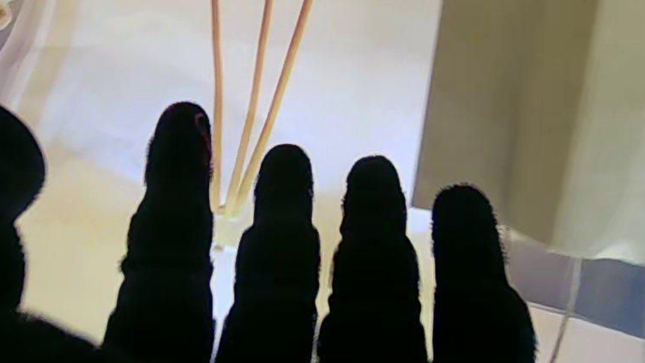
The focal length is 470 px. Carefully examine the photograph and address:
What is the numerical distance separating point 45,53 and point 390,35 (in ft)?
1.631

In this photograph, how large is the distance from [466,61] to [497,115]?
3.6cm

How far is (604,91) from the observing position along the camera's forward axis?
0.729ft

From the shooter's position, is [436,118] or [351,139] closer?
[436,118]

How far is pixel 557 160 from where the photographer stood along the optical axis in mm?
226

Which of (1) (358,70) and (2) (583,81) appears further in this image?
(1) (358,70)

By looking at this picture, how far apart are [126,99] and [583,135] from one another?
570 millimetres

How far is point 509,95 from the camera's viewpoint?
247 millimetres

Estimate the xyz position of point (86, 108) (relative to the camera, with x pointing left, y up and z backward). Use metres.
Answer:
(0.339, 0.105, -0.625)

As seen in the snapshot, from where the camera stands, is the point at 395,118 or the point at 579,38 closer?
the point at 579,38

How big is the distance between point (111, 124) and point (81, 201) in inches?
4.60

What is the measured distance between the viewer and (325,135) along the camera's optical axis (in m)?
0.619

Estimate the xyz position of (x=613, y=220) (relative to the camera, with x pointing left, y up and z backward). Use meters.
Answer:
(-0.127, -0.017, -0.231)

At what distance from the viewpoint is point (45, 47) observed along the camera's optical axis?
2.102 feet

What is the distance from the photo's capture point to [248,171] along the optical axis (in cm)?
62.7

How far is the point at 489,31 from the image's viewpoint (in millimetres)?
257

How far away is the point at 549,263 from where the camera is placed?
1.919 ft

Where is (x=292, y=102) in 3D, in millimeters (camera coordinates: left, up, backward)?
(41, 106, -624)

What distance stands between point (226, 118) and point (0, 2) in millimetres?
399

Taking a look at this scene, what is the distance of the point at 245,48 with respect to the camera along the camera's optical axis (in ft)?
2.058

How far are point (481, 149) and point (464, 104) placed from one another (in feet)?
0.091
